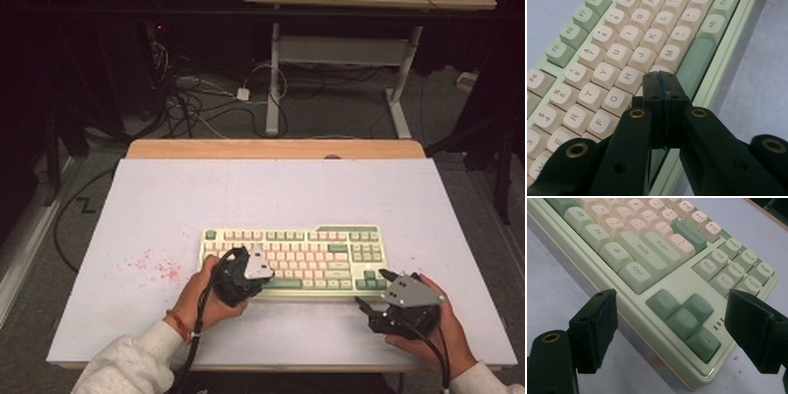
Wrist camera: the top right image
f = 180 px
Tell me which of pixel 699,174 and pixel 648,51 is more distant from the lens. pixel 648,51
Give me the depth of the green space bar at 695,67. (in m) 0.123
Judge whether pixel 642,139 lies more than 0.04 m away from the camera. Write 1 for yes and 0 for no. 1
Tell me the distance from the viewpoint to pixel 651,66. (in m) 0.129
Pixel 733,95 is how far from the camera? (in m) 0.141
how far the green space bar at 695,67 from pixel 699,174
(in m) 0.073
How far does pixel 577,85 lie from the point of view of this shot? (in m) 0.128
